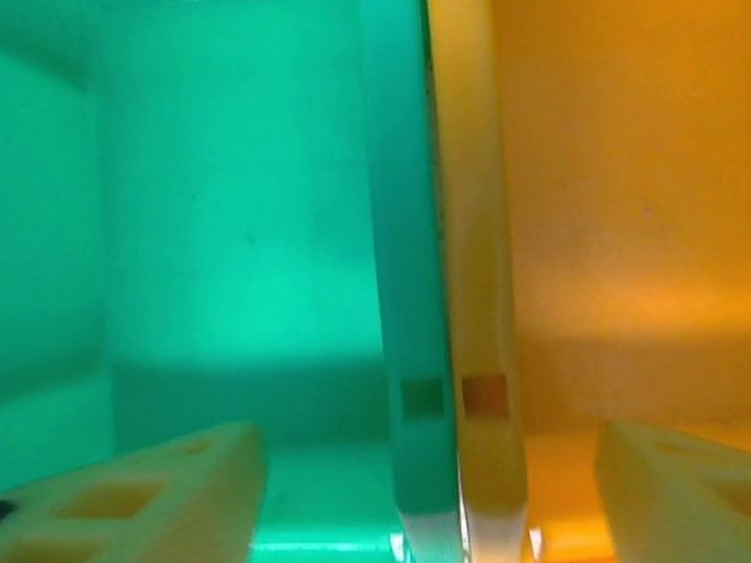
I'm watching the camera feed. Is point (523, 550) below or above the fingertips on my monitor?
In the image, point (523, 550) is below the fingertips.
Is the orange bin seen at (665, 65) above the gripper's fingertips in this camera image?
Yes.
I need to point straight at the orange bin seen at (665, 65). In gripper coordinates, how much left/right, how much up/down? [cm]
Move 7.2 centimetres to the right and 5.3 centimetres up.
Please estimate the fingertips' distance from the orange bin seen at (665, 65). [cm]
13.4 centimetres in a straight line.
